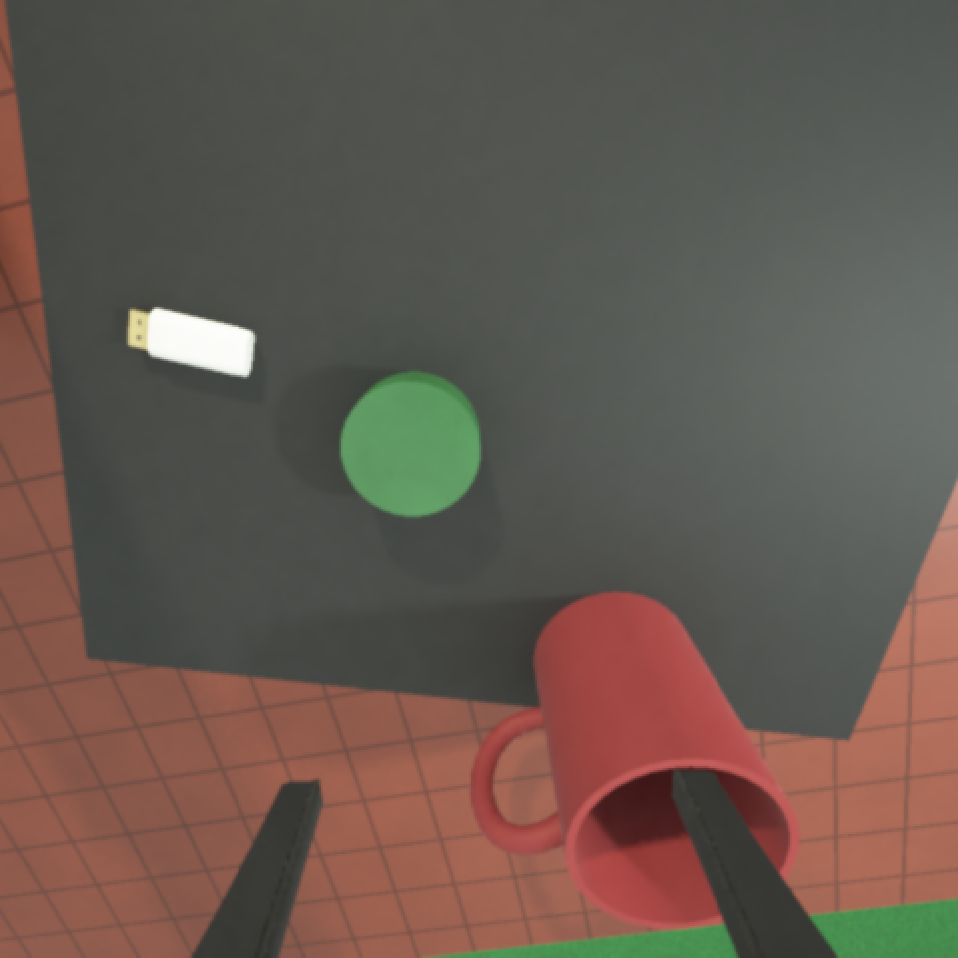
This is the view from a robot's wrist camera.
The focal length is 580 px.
What's the along-axis gap between the gripper tips and the plug?
Options: 4.5 cm | 27.6 cm | 8.2 cm | 15.1 cm
15.1 cm
do i go right to grab the plug?
Options: Yes | No
No
Which one's closer to my fingers, the cap or the spot at 230,523?
Options: the cap | the spot at 230,523
the cap
The distance from the gripper fingertips to the mug is what?
Options: 10.7 cm | 5.0 cm | 2.3 cm
10.7 cm
Compute the displacement from the fingertips to the spot at 891,280 in the end-effector frame.
Options: 15.9 cm left, 9.4 cm up, 15.8 cm forward | 15.9 cm right, 9.4 cm down, 15.8 cm forward | 15.9 cm left, 9.4 cm down, 15.8 cm forward | 15.9 cm right, 9.4 cm up, 15.8 cm forward
15.9 cm right, 9.4 cm up, 15.8 cm forward
Estimate the camera's range to the spot at 56,703.
Options: 51.1 cm | 18.9 cm | 31.1 cm
31.1 cm
Measure the sideways offset of the spot at 56,703 from the jaws.
Options: 22.3 cm right | 22.3 cm left
22.3 cm left
